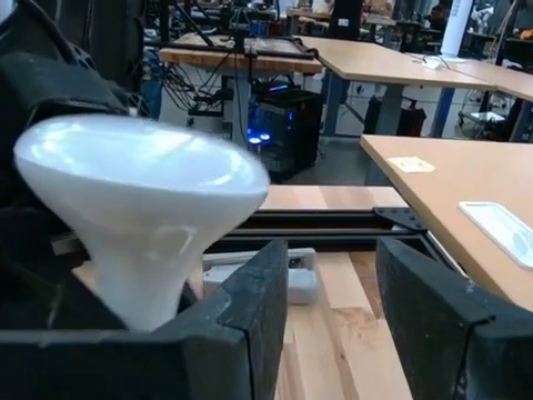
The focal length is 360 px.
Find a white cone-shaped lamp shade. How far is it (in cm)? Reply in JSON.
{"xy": [149, 185], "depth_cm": 10.9}
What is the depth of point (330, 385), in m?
0.292
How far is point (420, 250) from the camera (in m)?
0.459
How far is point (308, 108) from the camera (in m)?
2.032
